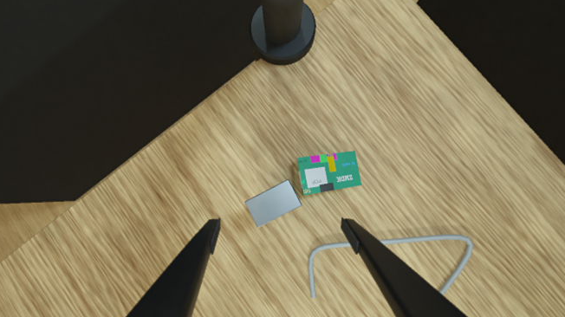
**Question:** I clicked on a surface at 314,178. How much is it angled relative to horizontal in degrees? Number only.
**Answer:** 24

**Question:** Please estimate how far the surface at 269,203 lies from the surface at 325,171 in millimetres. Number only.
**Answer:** 145

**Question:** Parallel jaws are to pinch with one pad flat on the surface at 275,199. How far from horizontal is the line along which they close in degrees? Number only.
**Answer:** 90

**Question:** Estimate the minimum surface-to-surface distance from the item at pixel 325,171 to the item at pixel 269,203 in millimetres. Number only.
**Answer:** 12

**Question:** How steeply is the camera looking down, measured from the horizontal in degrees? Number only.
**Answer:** 83

